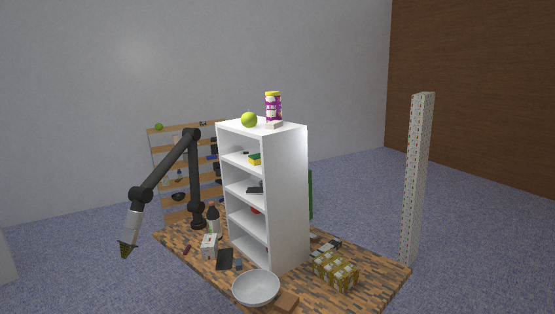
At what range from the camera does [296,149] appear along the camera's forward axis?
1229mm

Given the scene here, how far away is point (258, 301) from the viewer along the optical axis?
3.919ft

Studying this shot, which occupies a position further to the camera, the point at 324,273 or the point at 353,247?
the point at 353,247

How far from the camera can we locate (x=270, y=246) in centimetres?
125.7

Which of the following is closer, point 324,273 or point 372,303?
point 372,303

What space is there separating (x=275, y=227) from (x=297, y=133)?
40.0 cm

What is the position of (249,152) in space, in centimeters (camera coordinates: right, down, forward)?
(-13.4, -2.1, 145.4)

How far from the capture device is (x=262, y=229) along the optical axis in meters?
1.382

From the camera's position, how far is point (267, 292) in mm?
1238

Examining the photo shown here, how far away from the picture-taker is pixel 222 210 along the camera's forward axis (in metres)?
1.942

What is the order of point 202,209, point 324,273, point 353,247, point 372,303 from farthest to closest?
point 202,209 > point 353,247 > point 324,273 > point 372,303

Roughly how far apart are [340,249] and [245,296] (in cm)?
52.6

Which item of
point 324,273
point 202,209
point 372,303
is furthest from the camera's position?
point 202,209

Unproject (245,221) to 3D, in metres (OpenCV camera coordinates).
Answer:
(-0.153, 0.311, 1.457)

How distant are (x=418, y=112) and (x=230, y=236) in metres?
1.481

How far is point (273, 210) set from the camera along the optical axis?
4.016ft

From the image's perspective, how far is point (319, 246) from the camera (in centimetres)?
152.2

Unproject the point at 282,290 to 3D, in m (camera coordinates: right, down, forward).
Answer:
(0.020, 0.555, 1.250)

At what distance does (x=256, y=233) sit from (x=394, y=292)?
0.617 metres

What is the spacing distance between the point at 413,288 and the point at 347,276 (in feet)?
4.322

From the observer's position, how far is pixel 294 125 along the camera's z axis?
1.253 meters

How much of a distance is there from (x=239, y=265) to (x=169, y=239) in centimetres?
51.3
